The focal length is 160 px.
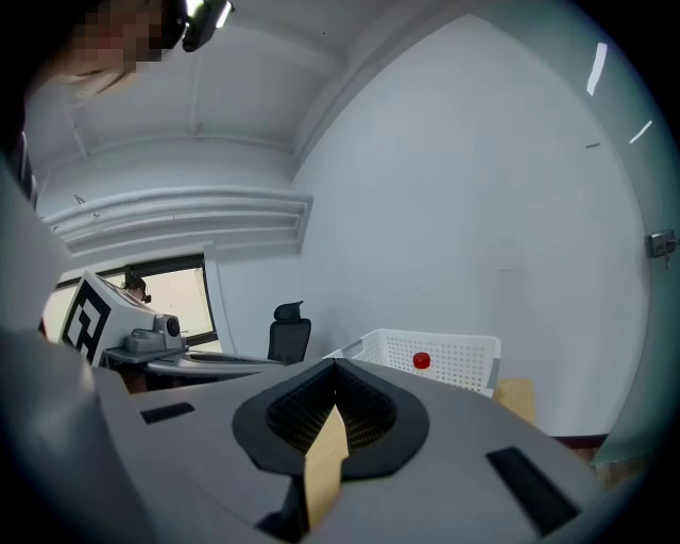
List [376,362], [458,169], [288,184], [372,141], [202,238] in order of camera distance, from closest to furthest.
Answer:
[376,362]
[458,169]
[372,141]
[202,238]
[288,184]

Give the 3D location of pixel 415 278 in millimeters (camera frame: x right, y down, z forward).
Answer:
(426, 13, 841)

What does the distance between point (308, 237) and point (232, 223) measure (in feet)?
2.67

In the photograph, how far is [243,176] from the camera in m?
1.50

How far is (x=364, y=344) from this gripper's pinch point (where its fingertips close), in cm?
40.6

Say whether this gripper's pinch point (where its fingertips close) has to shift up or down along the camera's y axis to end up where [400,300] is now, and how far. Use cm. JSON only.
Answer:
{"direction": "down", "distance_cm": 9.1}

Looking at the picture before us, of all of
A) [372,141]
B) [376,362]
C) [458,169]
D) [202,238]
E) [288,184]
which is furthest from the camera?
[288,184]

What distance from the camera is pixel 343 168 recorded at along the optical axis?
1.13 metres

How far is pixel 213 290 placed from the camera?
126.1cm

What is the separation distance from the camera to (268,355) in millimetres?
1289

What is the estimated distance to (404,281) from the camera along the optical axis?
0.90m

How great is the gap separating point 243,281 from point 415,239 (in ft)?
5.01

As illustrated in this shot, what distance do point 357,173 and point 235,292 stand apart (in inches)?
58.54

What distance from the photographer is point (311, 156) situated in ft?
4.69

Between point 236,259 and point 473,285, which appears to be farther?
point 236,259

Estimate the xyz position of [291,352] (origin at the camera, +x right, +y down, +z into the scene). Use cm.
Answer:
(-35.6, 57.0, 112.4)

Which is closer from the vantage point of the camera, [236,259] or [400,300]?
[400,300]

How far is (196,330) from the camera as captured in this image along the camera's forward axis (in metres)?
1.30

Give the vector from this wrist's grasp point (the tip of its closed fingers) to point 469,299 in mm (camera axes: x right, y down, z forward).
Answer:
(618, 53, 527)

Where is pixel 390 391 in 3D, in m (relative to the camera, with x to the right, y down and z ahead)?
(0.025, 0.055, 0.065)

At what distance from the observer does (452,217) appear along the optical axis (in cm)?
64.6

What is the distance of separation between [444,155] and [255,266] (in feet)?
5.73

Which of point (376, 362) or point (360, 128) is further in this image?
point (360, 128)

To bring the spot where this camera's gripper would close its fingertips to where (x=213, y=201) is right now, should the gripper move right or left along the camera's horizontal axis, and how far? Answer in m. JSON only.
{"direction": "left", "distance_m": 1.022}

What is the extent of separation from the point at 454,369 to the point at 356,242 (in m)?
0.97

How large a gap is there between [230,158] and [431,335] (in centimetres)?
237.8

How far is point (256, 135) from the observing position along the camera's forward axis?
5.039 feet
